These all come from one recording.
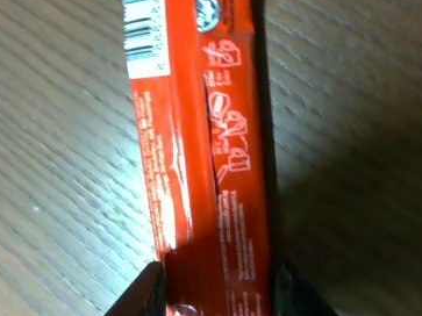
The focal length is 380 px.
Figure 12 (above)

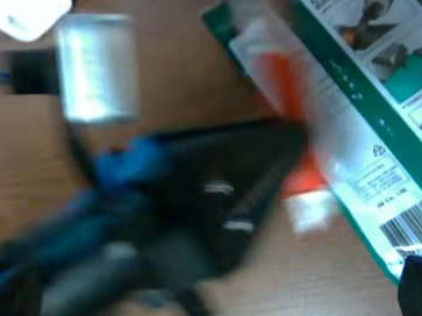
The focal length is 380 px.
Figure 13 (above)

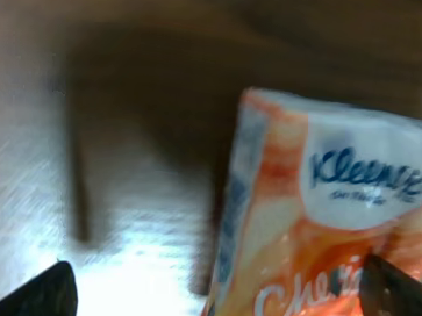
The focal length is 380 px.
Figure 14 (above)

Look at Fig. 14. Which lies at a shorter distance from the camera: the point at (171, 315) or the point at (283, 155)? The point at (283, 155).
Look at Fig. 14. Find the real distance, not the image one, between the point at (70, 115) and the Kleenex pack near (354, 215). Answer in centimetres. 7.6 cm.
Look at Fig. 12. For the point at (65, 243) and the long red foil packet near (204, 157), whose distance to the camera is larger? The point at (65, 243).
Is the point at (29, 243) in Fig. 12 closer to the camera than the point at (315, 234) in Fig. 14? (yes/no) No.
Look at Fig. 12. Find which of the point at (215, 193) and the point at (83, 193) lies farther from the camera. The point at (83, 193).
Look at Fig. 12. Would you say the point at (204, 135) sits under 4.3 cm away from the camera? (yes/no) No.
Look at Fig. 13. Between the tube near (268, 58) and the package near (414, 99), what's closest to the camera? The package.
